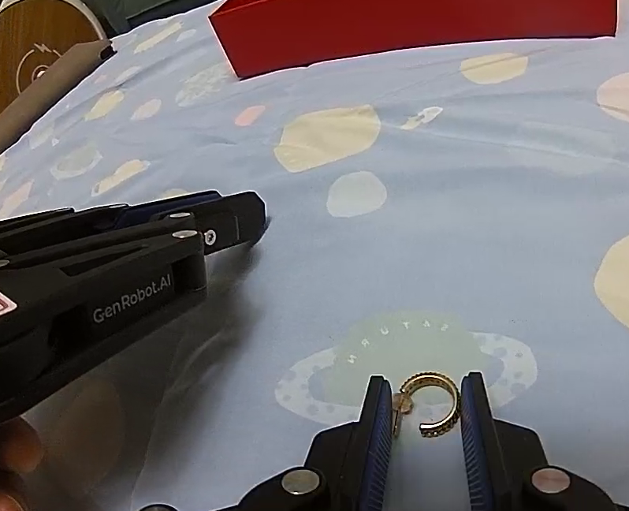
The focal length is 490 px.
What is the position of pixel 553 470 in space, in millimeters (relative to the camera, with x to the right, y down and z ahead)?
(40, 38, 71)

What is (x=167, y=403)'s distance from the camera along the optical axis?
0.161m

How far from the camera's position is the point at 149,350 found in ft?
0.595

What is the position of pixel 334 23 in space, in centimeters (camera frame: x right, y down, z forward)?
(0.6, -13.2, 25.7)

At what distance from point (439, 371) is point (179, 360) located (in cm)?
9.5

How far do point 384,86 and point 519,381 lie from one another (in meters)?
0.171

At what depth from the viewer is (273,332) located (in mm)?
163

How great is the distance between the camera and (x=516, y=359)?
12.3cm

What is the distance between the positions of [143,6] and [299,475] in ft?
4.454

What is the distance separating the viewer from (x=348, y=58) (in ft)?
0.894

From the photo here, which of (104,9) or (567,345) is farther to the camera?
(104,9)

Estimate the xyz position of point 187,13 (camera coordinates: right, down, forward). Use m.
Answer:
(-0.163, -0.280, 0.513)

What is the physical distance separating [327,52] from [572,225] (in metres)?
0.191

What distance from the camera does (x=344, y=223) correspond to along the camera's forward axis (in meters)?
0.183

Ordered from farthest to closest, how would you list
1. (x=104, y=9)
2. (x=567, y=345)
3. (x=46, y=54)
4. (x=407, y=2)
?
1. (x=104, y=9)
2. (x=46, y=54)
3. (x=407, y=2)
4. (x=567, y=345)

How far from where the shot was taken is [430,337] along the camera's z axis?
0.453ft

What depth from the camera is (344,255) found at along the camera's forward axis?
17.3 cm

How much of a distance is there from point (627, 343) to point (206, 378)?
13.3 centimetres

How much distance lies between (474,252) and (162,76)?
0.335 metres

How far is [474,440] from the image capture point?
0.093 metres

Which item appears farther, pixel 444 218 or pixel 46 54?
pixel 46 54

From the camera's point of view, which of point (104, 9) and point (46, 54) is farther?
point (104, 9)

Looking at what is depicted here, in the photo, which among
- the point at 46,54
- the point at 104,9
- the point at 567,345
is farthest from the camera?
the point at 104,9
